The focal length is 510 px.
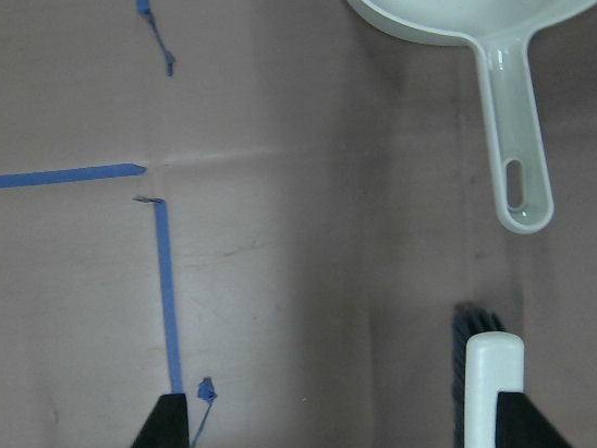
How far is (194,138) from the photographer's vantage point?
0.397m

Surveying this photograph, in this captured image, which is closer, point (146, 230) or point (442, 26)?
point (442, 26)

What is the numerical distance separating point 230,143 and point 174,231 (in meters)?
0.083

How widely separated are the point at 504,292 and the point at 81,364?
344 millimetres

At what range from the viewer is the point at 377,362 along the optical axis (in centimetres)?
40.1

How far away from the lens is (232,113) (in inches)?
15.51

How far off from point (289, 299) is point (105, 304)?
149 mm

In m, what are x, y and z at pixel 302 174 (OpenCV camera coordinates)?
(0.003, -0.038, 0.394)

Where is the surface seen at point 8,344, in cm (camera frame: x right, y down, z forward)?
(-23.8, 9.9, 41.7)

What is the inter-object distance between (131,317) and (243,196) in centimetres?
13.4

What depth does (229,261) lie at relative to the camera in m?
0.402

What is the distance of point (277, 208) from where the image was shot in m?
0.397

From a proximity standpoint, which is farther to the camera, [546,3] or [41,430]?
[41,430]

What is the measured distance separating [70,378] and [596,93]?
471 millimetres

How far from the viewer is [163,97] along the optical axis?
1.300ft

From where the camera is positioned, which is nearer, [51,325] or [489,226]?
[489,226]

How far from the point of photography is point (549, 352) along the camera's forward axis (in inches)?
15.45

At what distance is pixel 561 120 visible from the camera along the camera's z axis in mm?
380

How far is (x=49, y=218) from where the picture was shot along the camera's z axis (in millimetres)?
408

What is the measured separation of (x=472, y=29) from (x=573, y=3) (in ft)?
0.224

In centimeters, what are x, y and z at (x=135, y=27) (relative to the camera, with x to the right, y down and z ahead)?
(-12.6, -15.2, 39.4)
